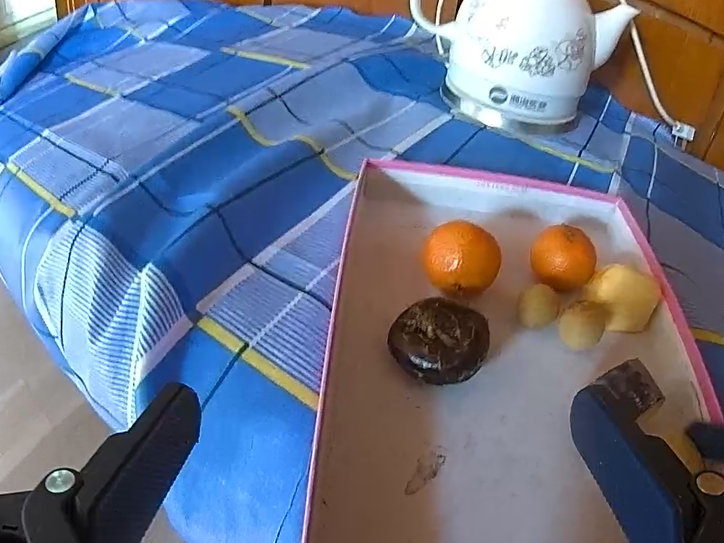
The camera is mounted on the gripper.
Set the gripper width for the dark round fruit at x=438, y=339: how wide is it? (Unit: centimeters) Tell me briefly. Around 4.4 centimeters across.
need distance the white ceramic kettle at x=526, y=39 to the dark round fruit at x=438, y=339
(Unit: centimeters) Tell me briefly. approx 30.7 centimeters
